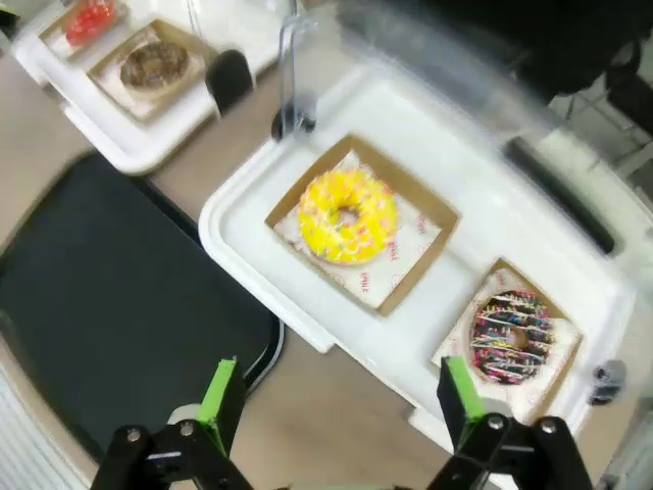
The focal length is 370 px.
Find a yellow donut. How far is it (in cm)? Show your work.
Position in the image: (337, 242)
Edge pixels: (299, 216), (398, 216)
Span in pixels = 398 - 299 = 99 px
True span ≈ 9.2 cm
Distance = focal length × true span / span in pixels = 370 × 9.2 / 99 = 34.4 cm
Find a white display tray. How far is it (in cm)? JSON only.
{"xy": [508, 222], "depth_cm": 37.9}
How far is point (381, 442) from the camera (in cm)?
31.8
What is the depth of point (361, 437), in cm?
31.9
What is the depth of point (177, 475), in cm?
8.5
